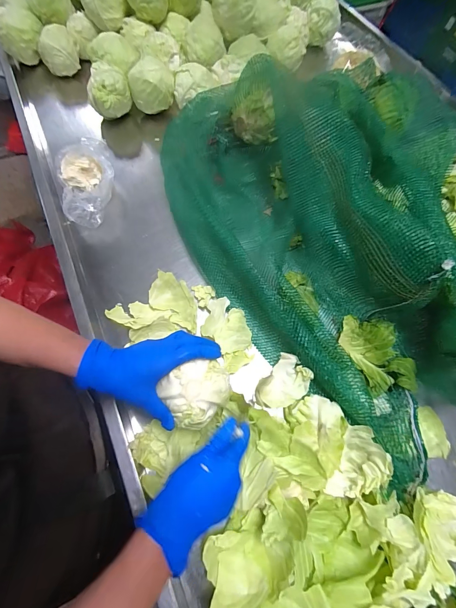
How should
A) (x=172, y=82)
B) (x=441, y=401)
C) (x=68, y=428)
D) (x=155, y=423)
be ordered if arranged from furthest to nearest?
(x=172, y=82)
(x=441, y=401)
(x=155, y=423)
(x=68, y=428)

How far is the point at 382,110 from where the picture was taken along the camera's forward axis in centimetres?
66.8

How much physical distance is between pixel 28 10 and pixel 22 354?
0.966 meters

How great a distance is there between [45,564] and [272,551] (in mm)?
281

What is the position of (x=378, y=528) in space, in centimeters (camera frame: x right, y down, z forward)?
(19.7, 29.4, 37.6)

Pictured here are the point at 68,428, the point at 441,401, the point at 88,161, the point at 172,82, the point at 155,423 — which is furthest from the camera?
the point at 172,82

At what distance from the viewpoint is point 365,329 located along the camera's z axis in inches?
20.48

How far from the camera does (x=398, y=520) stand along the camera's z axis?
364 millimetres

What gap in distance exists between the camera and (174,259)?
60.2 cm

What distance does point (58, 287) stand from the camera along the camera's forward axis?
4.118 ft

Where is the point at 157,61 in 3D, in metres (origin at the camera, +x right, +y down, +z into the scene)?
(-0.173, -0.598, 0.709)

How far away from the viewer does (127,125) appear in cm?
78.8

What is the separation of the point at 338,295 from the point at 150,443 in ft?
1.358

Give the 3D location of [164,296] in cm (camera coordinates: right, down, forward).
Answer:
(-12.4, -1.5, 55.8)

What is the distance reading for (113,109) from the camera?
2.299 feet

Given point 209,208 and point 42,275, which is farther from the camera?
point 42,275

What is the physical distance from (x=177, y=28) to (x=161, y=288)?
2.586 ft

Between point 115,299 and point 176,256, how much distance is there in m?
0.151

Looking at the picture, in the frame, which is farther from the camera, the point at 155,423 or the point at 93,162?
the point at 93,162

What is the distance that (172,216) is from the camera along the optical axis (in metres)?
0.632

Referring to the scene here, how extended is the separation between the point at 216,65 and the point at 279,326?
72.8 cm

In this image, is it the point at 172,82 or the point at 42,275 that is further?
the point at 42,275

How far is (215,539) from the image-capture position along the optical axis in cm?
39.2
